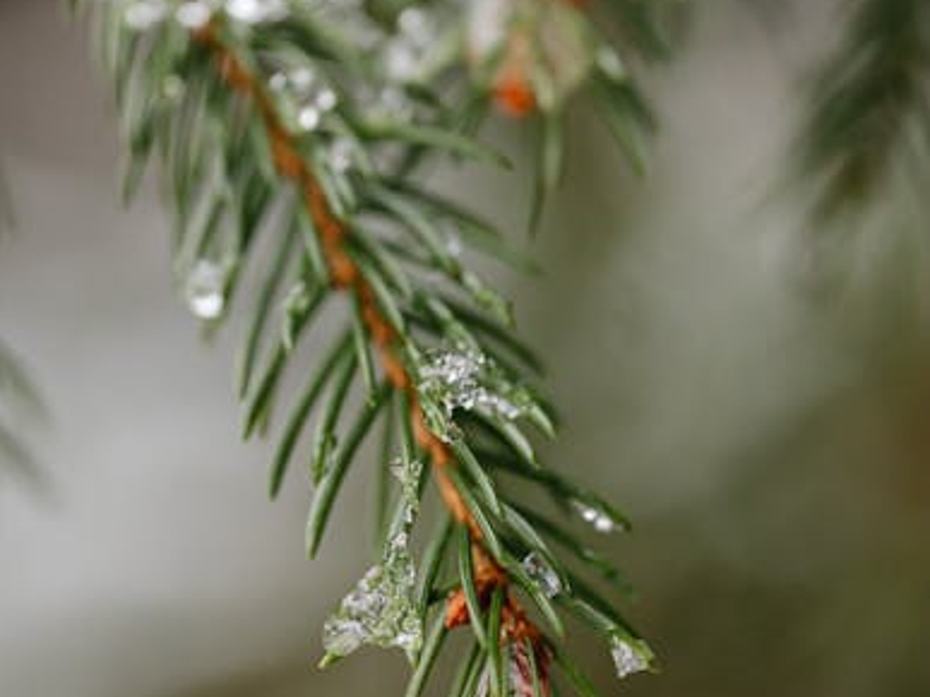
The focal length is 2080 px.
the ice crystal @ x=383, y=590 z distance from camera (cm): 14.6
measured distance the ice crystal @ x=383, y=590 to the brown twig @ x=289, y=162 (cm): 4.2
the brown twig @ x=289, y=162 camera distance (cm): 17.2
